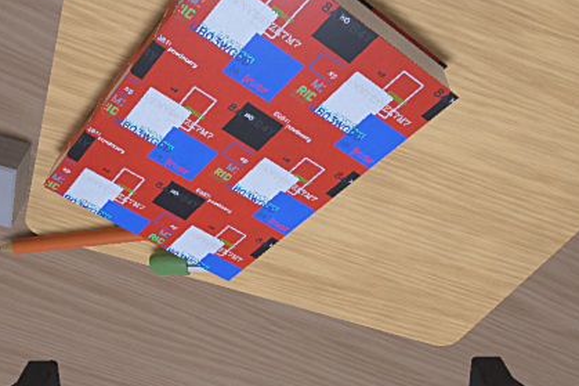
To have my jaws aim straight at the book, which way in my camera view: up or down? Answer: Up.
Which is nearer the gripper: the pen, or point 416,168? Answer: Point 416,168.
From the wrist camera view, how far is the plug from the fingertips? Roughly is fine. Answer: 27 centimetres.
